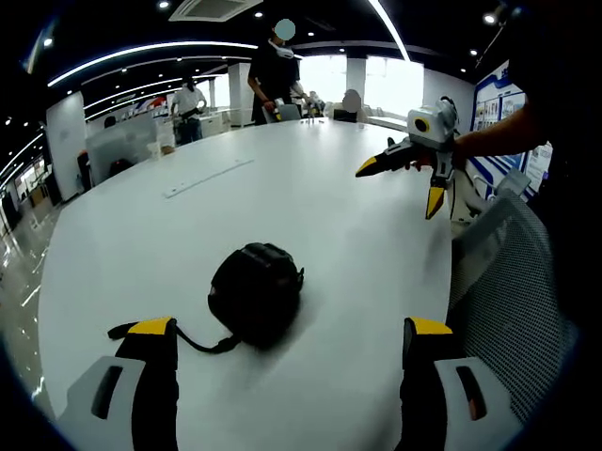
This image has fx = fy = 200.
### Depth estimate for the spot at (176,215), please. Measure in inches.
13.9 inches

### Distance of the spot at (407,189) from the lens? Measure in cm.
47.2 centimeters

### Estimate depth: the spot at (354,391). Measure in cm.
13.5 centimeters

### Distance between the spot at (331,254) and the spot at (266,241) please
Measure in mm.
98 millimeters

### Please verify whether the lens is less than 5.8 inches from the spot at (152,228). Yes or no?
no

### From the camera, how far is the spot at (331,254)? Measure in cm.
27.9 centimeters

